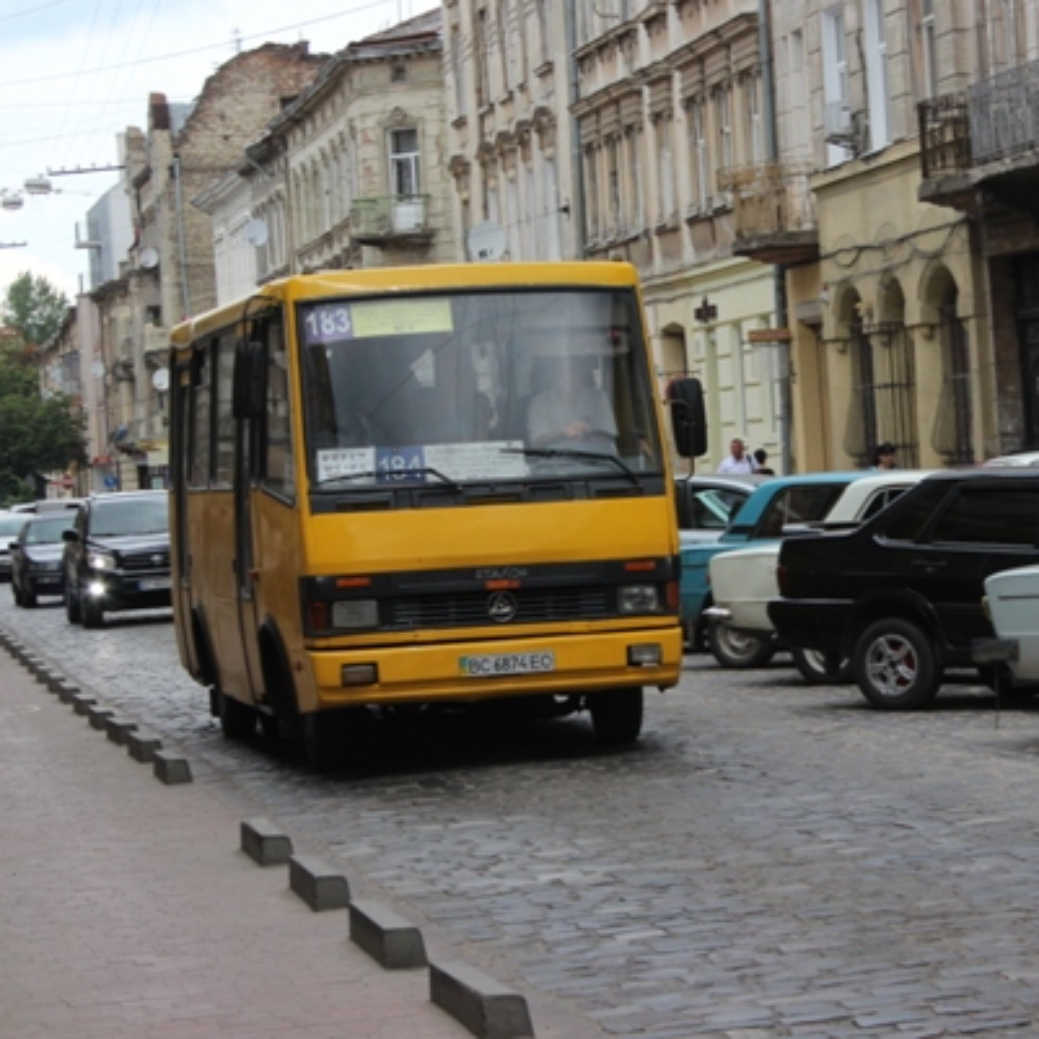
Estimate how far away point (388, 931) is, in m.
9.750
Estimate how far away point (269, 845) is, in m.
12.867
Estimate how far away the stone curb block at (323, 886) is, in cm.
1130.5
